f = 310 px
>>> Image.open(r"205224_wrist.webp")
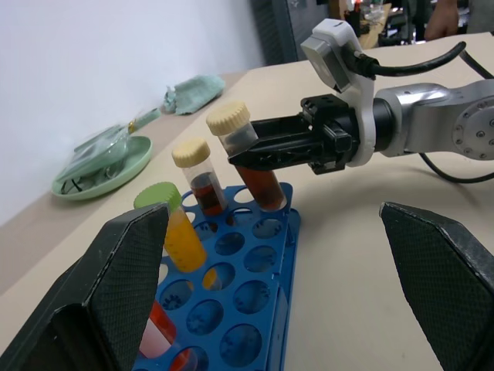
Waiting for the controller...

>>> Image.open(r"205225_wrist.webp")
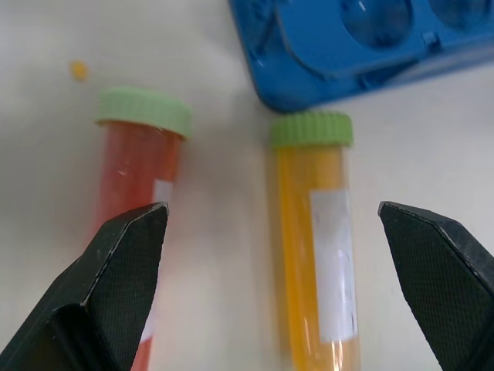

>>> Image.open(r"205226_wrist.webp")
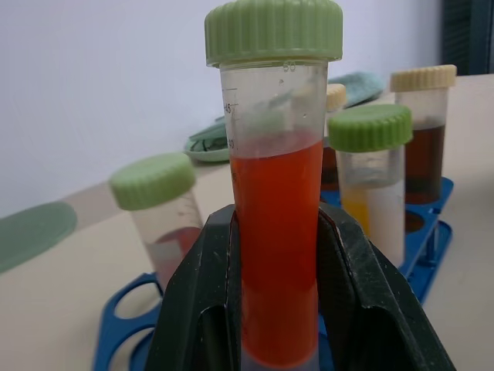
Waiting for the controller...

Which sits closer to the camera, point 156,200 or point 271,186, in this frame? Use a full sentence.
Of point 156,200 and point 271,186, nearest the camera position is point 271,186.
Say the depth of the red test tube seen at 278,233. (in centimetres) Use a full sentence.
Along the camera's viewing axis, the red test tube seen at 278,233 is 8.0 cm out.
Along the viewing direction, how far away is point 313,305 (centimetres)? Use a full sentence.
By my estimate, point 313,305 is 9.3 cm from the camera.
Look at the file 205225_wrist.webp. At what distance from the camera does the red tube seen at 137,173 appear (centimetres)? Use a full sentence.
The z-distance from the camera to the red tube seen at 137,173 is 10.5 cm.
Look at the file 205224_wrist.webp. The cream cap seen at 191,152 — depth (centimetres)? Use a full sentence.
The cream cap seen at 191,152 appears at a camera distance of 26.3 cm.
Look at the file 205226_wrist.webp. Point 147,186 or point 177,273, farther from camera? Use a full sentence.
Between point 147,186 and point 177,273, the one lying at greater depth is point 147,186.
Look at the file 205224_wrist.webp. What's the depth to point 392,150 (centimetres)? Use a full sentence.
The camera is separated from point 392,150 by 26.9 cm.
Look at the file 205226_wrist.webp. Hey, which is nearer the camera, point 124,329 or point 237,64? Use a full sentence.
Between point 124,329 and point 237,64, the lens is nearest to point 237,64.
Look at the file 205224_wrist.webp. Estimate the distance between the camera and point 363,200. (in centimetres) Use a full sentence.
In camera coordinates, point 363,200 has a depth of 31.7 cm.
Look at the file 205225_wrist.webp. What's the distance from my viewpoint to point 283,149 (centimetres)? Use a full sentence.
Point 283,149 has a depth from the camera of 12.1 cm.
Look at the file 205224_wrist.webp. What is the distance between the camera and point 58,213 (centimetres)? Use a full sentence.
Relative to the camera, point 58,213 sits at a depth of 52.2 cm.
